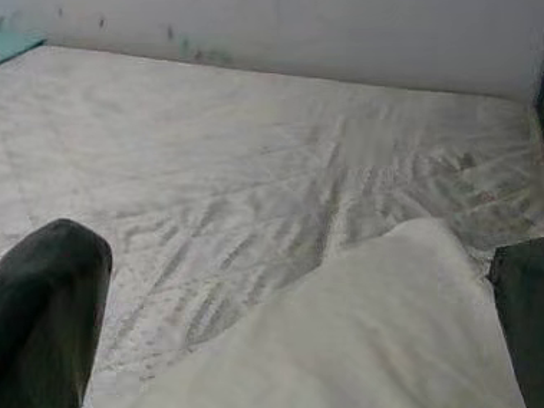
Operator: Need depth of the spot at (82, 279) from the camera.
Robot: Approx. 8.5 centimetres.
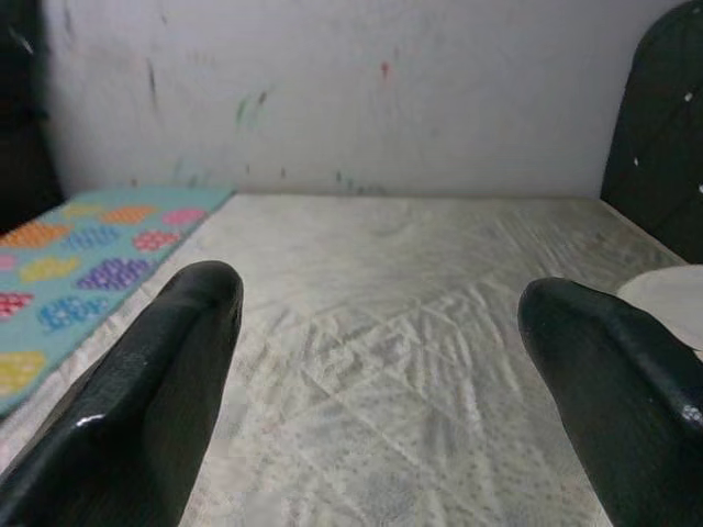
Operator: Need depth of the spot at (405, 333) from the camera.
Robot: Approx. 77.1 centimetres.
